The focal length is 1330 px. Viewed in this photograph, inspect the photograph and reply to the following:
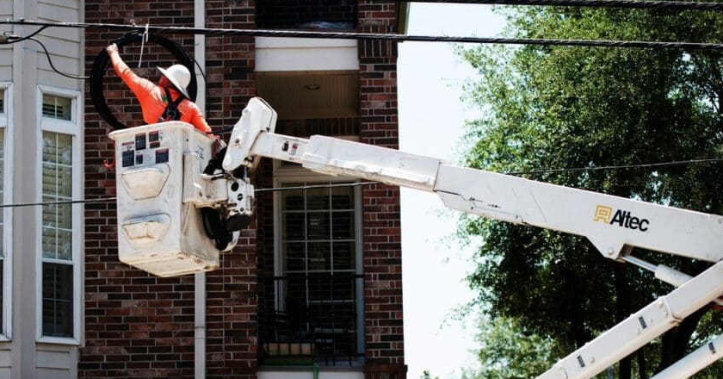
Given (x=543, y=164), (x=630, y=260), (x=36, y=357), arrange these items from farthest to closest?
(x=543, y=164) → (x=36, y=357) → (x=630, y=260)

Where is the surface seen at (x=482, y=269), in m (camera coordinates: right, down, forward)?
(1.78, 1.17, 19.60)

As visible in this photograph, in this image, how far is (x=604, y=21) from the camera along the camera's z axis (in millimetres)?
18084

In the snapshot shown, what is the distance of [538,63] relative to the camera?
19.4 meters

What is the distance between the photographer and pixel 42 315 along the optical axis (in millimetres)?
14167

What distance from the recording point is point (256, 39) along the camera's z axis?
1517cm

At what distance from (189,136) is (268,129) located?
632 mm

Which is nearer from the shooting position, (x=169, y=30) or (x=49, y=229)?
(x=169, y=30)

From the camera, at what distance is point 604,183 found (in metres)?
17.8

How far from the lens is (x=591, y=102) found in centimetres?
1804

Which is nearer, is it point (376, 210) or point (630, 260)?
point (630, 260)

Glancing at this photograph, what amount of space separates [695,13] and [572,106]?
206 cm

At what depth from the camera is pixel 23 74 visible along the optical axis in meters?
14.5

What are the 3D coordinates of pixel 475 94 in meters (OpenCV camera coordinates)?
(1.76, -1.47, 20.62)

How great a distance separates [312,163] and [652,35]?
879cm

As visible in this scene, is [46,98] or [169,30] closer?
[169,30]

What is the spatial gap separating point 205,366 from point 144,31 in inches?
185

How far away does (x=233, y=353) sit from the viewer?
47.3 ft

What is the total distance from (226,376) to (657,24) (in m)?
7.56

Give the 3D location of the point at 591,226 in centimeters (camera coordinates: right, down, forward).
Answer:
(167, 27, 970)

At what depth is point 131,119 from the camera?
15.0 metres

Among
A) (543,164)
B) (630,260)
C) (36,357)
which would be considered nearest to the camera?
(630,260)

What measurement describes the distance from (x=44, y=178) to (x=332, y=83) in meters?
3.60
